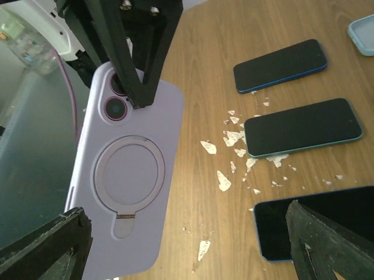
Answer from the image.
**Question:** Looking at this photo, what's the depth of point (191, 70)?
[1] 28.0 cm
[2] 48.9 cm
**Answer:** [2]

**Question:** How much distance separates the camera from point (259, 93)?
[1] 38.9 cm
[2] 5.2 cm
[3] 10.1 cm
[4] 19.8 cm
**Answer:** [1]

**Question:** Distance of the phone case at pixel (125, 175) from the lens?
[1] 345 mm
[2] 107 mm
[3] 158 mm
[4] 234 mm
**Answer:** [3]

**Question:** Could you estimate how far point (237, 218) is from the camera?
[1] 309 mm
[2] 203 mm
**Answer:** [1]

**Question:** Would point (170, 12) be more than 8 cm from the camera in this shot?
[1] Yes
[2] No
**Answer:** [1]

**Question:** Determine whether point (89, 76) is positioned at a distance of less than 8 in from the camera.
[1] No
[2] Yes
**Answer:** [1]

